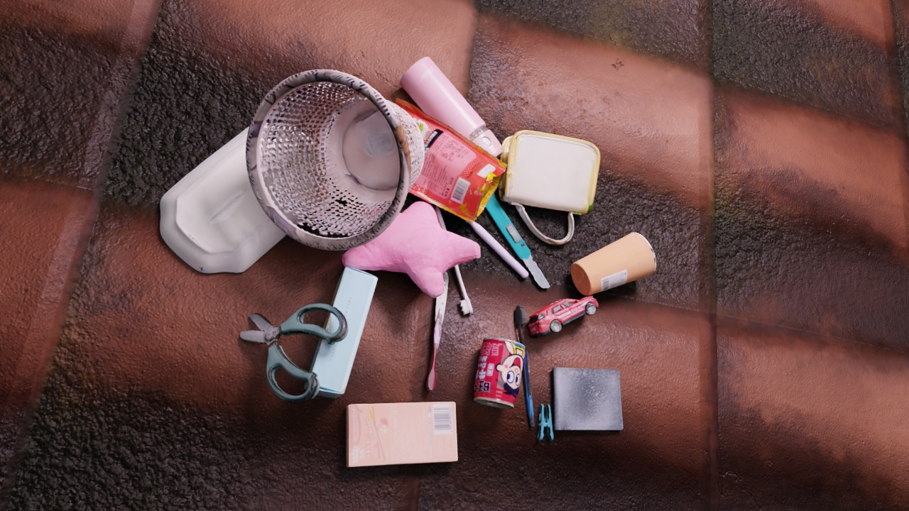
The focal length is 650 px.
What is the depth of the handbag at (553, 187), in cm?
108.9
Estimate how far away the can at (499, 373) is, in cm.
96.8
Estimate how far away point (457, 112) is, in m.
1.026
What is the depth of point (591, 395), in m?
1.016
